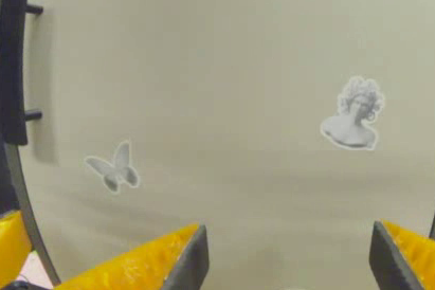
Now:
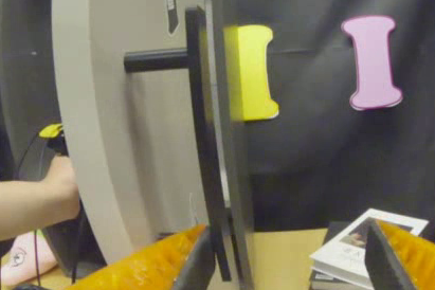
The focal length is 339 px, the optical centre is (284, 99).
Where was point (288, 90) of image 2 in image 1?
hidden
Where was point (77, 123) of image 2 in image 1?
moved
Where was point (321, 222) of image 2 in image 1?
hidden
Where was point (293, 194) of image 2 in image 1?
hidden
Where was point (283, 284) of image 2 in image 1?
out of view
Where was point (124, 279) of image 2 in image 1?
on the gripper
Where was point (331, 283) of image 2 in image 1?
out of view
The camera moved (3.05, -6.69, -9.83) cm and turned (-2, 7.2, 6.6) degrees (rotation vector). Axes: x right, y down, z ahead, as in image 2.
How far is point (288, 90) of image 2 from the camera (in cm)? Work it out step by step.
In image 1: hidden, so can't triangulate
Depth ≈ 100.8 cm
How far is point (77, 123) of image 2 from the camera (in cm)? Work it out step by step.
In image 1: it moved, so can't triangulate
Depth ≈ 11.1 cm
